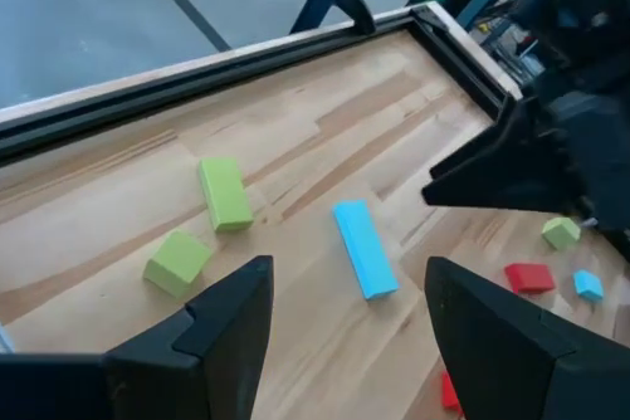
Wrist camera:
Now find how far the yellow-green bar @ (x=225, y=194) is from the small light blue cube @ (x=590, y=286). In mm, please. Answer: Approximately 464 mm.
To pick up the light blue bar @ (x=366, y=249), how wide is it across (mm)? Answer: Approximately 33 mm.
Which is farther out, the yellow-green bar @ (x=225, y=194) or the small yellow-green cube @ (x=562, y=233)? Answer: The small yellow-green cube.
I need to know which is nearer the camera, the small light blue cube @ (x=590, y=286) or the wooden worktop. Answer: The wooden worktop.
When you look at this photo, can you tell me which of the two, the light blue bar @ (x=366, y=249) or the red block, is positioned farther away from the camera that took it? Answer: The red block.
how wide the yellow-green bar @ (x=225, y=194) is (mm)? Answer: Approximately 32 mm.
